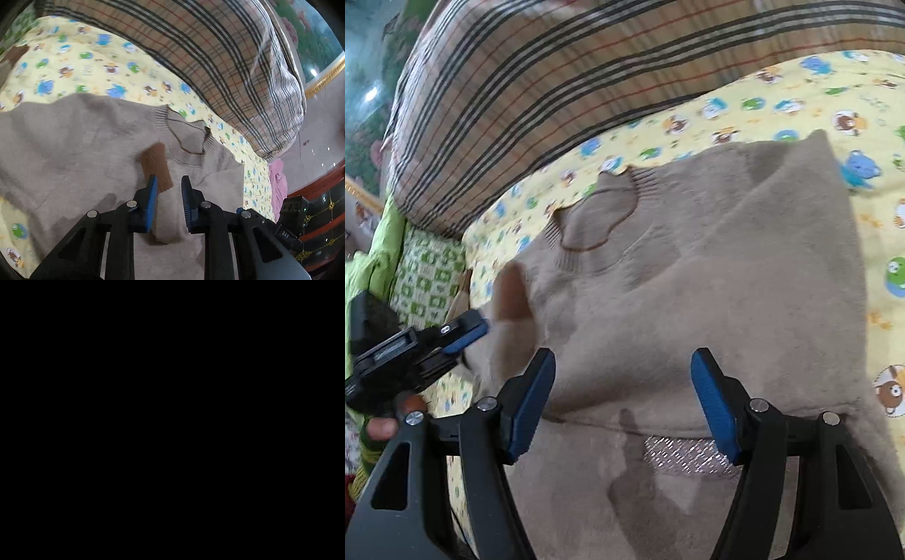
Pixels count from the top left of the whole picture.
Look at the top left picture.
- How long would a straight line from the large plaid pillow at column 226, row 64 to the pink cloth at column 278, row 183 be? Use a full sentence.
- Between the large plaid pillow at column 226, row 64 and the pink cloth at column 278, row 183, the distance is 1.586 meters.
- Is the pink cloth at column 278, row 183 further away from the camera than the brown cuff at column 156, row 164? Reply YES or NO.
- YES
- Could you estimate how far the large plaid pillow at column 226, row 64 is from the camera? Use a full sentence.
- The large plaid pillow at column 226, row 64 is at a depth of 0.274 meters.
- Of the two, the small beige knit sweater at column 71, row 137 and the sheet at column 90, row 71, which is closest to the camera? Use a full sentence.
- Depth-wise, of the small beige knit sweater at column 71, row 137 and the sheet at column 90, row 71, the nearer is the small beige knit sweater.
